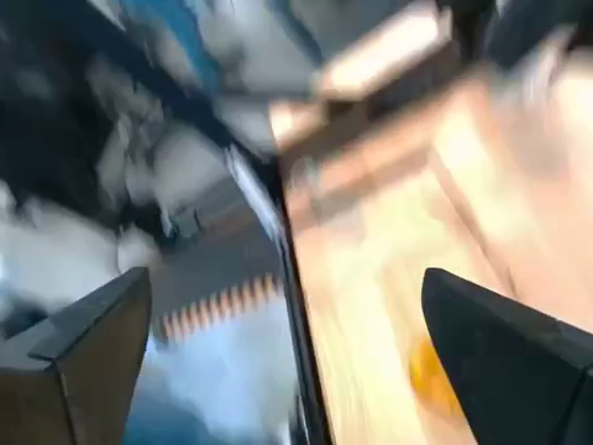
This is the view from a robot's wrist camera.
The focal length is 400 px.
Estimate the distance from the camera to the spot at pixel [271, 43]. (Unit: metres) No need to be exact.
2.77
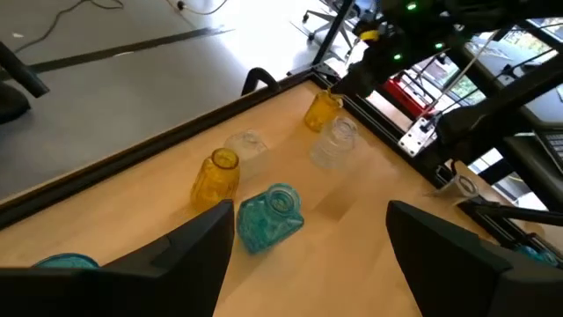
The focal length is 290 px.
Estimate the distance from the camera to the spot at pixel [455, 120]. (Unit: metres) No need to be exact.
0.61
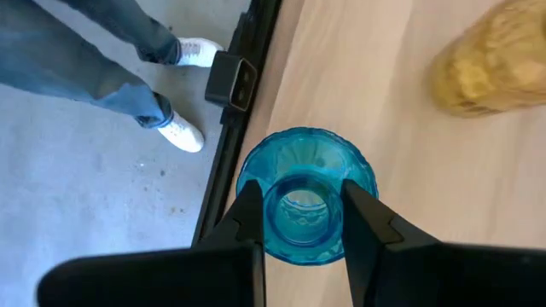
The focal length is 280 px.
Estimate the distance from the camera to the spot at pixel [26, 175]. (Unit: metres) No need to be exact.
1.35
